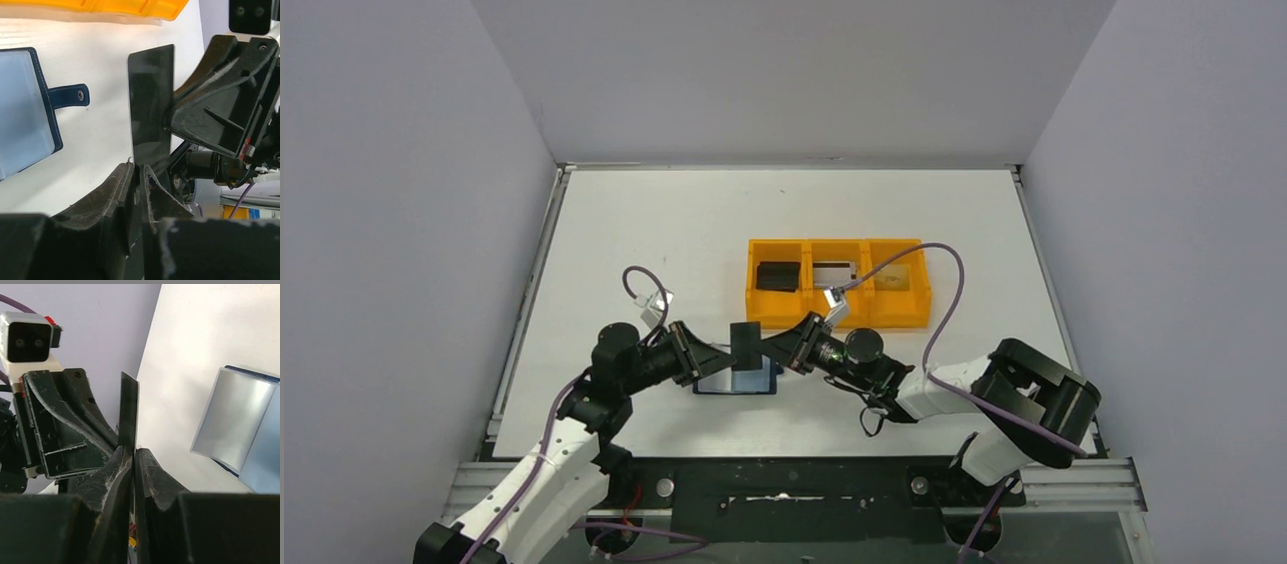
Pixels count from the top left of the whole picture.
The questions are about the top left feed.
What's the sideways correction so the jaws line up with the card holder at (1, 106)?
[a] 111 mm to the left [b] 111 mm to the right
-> a
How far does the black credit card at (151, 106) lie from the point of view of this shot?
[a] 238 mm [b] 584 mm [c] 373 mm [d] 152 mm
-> d
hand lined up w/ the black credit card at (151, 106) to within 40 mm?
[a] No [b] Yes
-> b
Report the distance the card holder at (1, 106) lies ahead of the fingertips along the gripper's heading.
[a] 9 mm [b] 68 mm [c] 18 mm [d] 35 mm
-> b
